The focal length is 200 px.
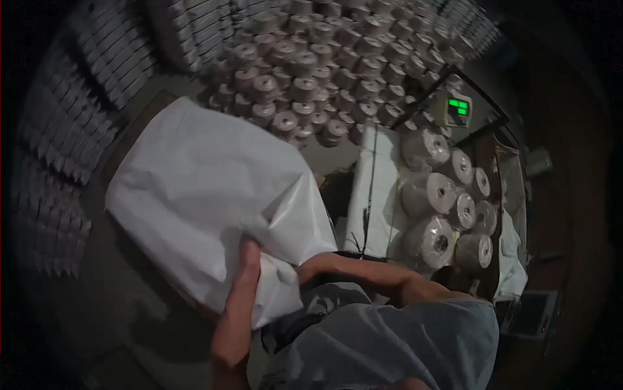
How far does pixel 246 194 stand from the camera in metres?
0.466

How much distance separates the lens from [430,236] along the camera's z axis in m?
0.644

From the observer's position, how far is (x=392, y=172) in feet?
2.822

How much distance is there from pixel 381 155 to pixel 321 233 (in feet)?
1.621

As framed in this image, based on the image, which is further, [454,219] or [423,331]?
[454,219]

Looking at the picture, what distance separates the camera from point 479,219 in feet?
2.552

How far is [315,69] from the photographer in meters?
1.400

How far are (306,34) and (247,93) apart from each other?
73.9 cm

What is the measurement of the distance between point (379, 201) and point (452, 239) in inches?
14.29

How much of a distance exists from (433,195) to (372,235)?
296 millimetres

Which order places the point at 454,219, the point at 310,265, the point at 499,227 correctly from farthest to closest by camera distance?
the point at 499,227
the point at 454,219
the point at 310,265

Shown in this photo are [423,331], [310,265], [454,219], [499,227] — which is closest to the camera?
[423,331]

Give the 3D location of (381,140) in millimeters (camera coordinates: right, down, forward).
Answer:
(301, -266, 877)

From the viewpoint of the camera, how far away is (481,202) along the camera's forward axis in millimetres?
785

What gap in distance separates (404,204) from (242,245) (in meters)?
0.659

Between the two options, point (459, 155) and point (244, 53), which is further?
point (244, 53)

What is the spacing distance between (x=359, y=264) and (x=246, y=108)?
148.9cm

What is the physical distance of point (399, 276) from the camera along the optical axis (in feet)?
1.353

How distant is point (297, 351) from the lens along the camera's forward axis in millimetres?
281

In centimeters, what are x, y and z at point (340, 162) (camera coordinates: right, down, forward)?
(21.0, -30.9, 178.4)

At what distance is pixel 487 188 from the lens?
31.79 inches

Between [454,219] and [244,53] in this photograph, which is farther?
[244,53]

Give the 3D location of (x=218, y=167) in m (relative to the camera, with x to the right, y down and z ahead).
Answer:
(-0.263, -0.079, 0.486)
